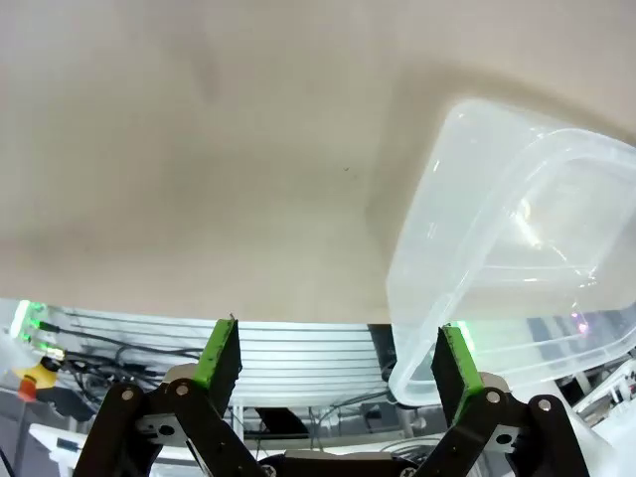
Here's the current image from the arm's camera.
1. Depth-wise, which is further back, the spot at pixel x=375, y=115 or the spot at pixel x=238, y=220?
The spot at pixel x=238, y=220.
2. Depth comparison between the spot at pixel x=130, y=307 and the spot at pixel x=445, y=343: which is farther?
The spot at pixel x=130, y=307.
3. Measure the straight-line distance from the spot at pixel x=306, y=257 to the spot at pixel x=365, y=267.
Approximately 48 millimetres.
